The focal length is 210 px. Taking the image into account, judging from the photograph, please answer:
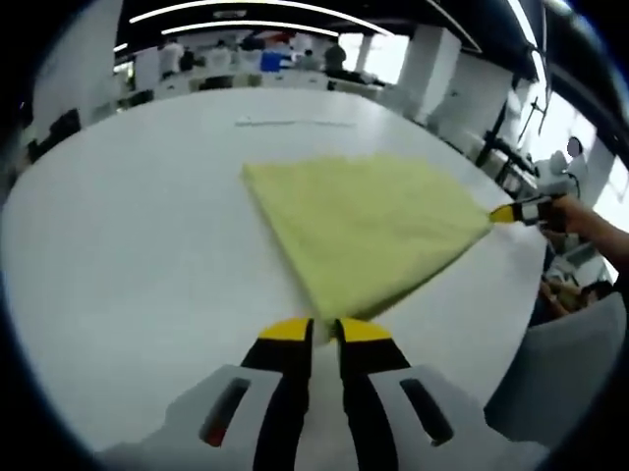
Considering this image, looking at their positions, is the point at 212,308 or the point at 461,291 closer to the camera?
the point at 212,308

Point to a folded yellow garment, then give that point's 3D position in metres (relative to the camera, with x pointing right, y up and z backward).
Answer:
(369, 221), at (0.051, 0.011, -0.224)

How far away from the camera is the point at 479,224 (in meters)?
0.283

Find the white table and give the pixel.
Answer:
(128, 255)

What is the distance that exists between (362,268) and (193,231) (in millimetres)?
159

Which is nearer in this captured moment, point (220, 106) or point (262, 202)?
point (262, 202)

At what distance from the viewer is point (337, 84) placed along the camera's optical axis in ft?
8.513

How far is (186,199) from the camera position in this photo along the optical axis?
0.644 feet

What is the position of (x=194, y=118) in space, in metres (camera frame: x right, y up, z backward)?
(-0.319, 0.280, -0.392)

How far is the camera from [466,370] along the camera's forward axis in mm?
117

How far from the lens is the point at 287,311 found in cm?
13.9

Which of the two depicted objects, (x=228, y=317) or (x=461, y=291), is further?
(x=461, y=291)

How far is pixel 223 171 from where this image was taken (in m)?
0.246

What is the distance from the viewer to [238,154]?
11.10 inches

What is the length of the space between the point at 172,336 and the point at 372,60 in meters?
6.160

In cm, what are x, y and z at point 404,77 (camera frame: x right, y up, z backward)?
(178.0, 334.8, -337.8)

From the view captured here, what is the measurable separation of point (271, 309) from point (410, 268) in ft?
0.434

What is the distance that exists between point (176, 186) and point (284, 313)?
20.3cm

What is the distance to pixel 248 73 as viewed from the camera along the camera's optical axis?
1.637 meters
